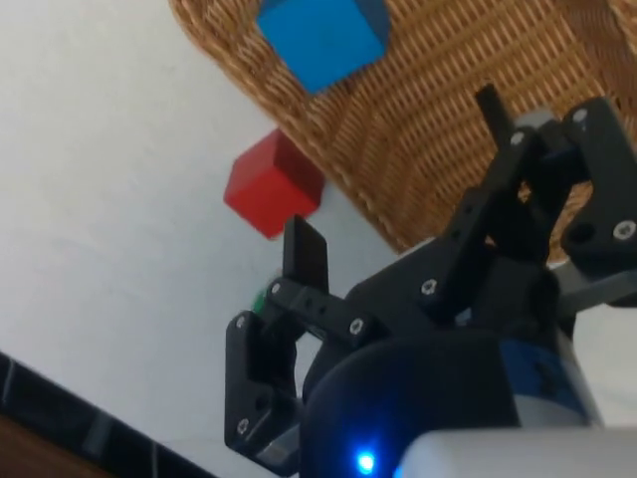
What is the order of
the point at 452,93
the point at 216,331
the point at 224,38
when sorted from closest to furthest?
1. the point at 224,38
2. the point at 452,93
3. the point at 216,331

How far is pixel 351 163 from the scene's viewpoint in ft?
1.257

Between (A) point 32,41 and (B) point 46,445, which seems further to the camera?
(B) point 46,445

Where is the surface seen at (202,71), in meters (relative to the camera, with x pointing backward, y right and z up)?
(-0.404, -0.078, 0.118)

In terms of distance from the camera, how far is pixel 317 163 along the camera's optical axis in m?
0.374

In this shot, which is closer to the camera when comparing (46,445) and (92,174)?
(92,174)

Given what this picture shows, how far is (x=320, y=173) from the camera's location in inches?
17.45

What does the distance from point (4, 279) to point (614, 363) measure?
0.576m

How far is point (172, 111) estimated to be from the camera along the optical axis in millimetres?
426

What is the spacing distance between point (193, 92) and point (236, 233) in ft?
0.423

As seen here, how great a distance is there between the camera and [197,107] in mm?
422

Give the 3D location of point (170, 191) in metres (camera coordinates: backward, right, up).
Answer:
(-0.475, -0.117, 0.045)

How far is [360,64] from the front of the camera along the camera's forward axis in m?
0.319

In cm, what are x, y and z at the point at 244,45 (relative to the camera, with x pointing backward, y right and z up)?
(-34.2, -4.3, 11.5)

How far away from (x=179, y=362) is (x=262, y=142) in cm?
29.9

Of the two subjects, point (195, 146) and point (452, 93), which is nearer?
point (452, 93)

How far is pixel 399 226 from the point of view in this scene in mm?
412

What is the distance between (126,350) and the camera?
62.3 centimetres

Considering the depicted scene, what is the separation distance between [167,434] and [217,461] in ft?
0.258

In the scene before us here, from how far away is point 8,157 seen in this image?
464 millimetres

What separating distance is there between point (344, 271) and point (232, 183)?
14.7cm

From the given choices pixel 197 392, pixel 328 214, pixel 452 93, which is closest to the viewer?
pixel 452 93

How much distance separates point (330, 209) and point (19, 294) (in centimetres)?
31.5
